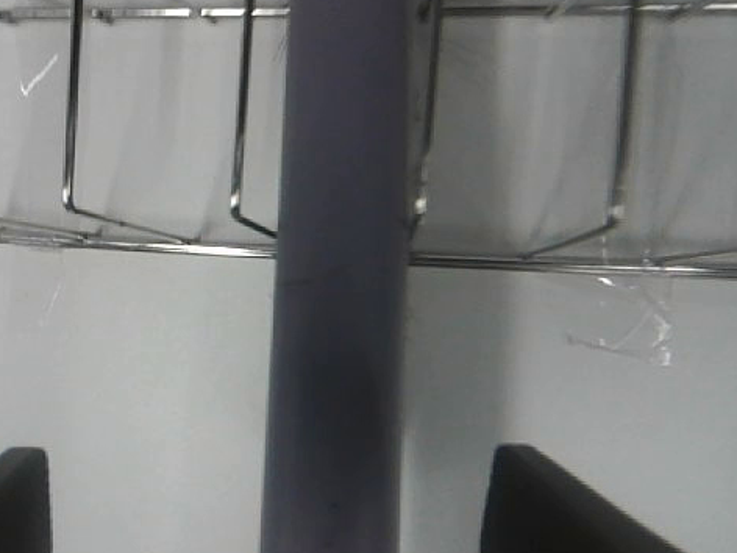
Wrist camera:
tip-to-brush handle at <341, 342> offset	1.7 centimeters to the right, then 0.4 centimeters up, then 5.0 centimeters forward.
